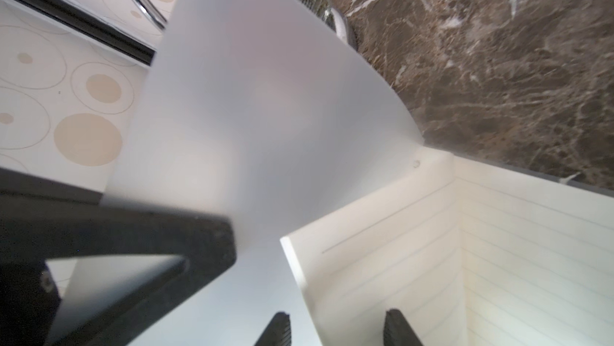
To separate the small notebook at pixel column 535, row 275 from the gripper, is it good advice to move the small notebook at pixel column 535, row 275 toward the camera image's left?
No

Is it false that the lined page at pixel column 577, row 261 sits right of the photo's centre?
No

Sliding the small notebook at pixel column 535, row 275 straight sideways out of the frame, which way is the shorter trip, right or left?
Right

